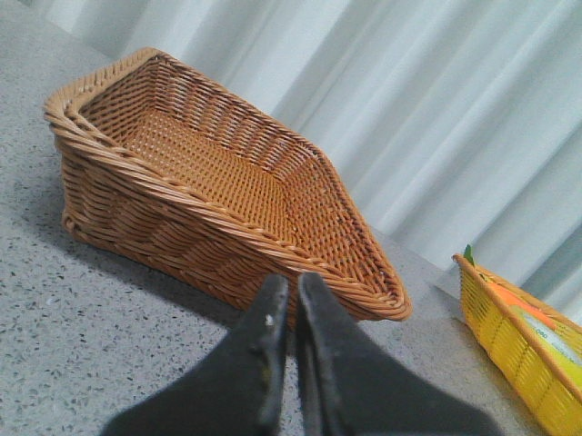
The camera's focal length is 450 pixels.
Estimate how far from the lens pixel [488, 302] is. approximately 50.4 cm
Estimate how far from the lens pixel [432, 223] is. approximately 75.9 cm
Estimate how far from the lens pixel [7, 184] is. approximately 25.1 cm
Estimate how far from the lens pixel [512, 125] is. approximately 71.2 cm
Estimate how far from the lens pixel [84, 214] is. approximately 23.8 cm
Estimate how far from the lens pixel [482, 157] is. approximately 72.9 cm
